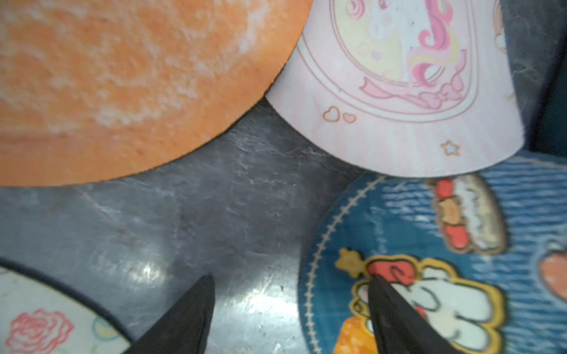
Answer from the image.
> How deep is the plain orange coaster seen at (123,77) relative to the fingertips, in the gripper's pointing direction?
0.9 in.
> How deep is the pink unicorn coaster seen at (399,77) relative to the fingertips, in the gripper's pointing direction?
2.5 in.
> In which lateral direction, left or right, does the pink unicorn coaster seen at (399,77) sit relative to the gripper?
Right.
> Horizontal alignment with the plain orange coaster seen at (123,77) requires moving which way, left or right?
Left.
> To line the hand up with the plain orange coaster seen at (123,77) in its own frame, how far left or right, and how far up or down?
Left by 2.5 in / up by 3.3 in.
